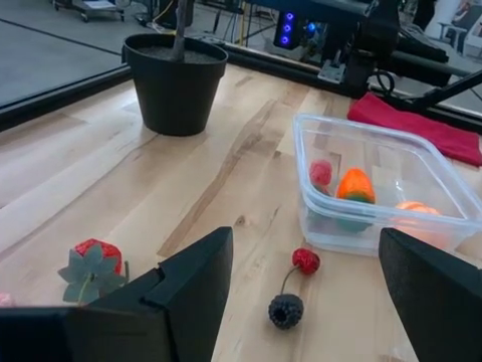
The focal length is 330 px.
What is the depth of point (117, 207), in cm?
28.9
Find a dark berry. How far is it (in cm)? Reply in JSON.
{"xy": [285, 311], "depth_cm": 22.4}
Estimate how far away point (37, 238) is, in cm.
24.6
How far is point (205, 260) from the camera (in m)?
0.078
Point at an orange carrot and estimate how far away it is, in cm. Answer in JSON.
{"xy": [354, 186], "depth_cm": 34.0}
